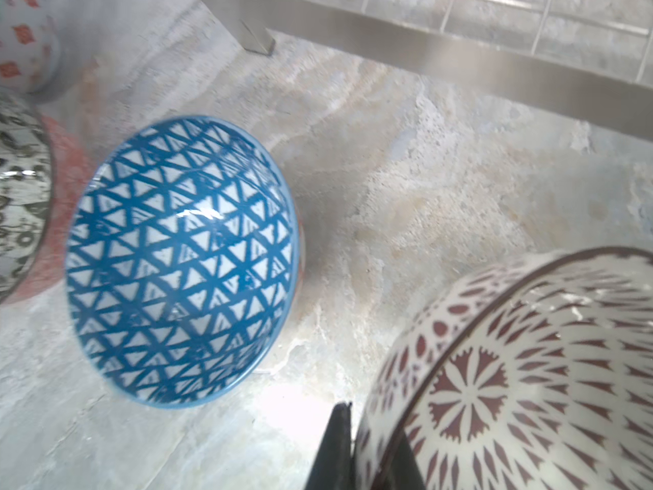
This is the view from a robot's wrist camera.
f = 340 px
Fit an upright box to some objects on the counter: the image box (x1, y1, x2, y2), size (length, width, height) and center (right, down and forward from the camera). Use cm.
blue patterned bowl: [65, 116, 301, 408]; [11.7, 10.0, 5.3]; [-6.6, 0.5, 19.0] cm

